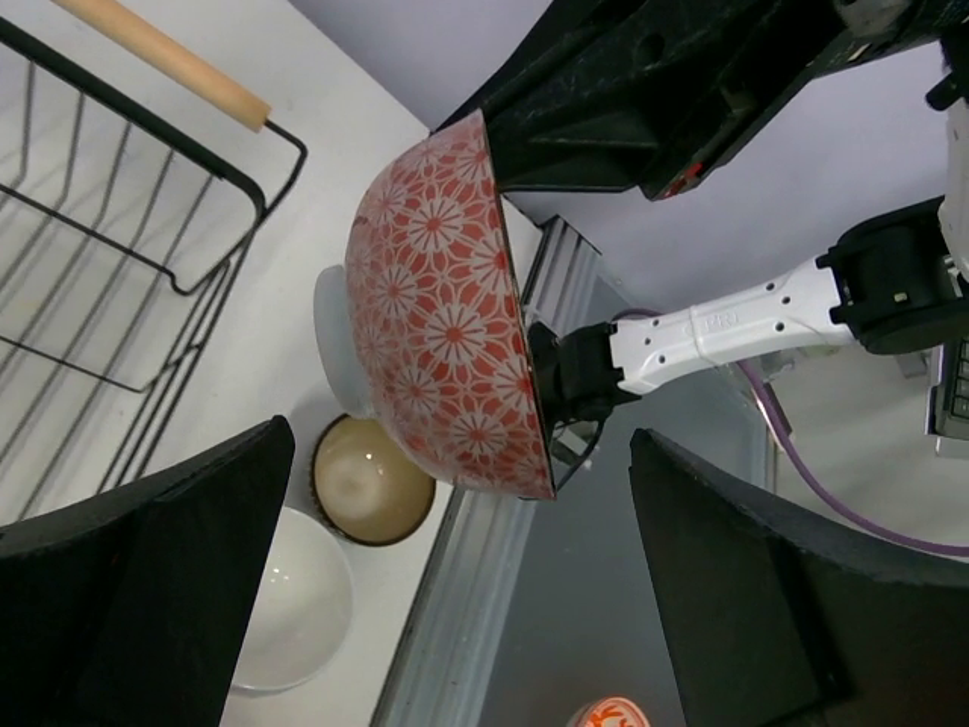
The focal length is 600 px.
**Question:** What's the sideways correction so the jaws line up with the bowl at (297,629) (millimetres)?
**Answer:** Looks like 123 millimetres to the left.

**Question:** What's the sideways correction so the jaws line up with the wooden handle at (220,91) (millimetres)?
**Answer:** Looks like 147 millimetres to the left.

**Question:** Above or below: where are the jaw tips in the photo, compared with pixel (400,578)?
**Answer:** In the photo, the jaw tips are above pixel (400,578).

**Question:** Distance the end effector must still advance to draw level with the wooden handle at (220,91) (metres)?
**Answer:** About 0.251 metres, forward only.

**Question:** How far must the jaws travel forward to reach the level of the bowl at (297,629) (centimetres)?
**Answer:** Approximately 3.7 centimetres.

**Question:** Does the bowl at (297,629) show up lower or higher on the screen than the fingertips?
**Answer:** The bowl at (297,629) is lower in the photo.

